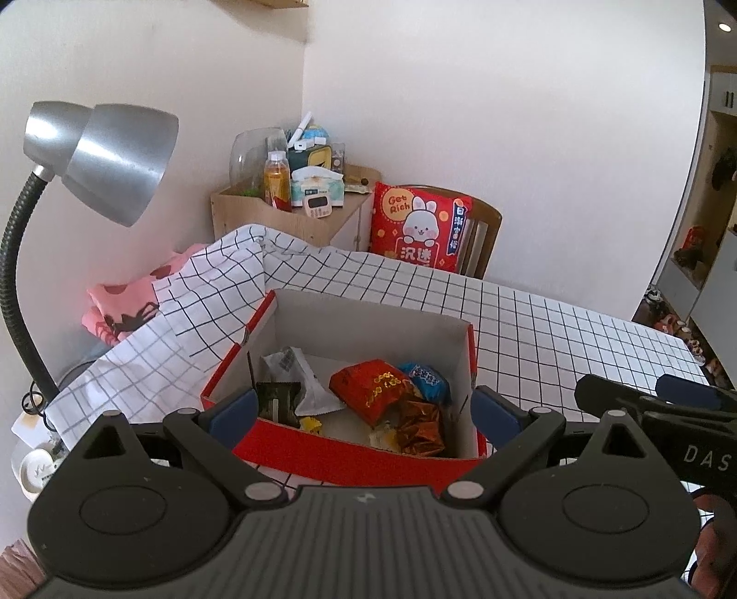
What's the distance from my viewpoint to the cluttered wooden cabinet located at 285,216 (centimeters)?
The cluttered wooden cabinet located at 285,216 sits about 78.1 cm away.
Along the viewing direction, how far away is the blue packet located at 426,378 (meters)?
0.429 m from the camera.
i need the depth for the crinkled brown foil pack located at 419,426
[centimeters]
That's 34.6 cm.
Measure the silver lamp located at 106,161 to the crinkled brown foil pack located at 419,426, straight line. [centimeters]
Roughly 41.1 cm.
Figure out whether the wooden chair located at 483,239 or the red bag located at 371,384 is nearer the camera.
Going with the red bag.
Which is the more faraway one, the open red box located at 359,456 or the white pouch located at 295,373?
The white pouch is the farther one.
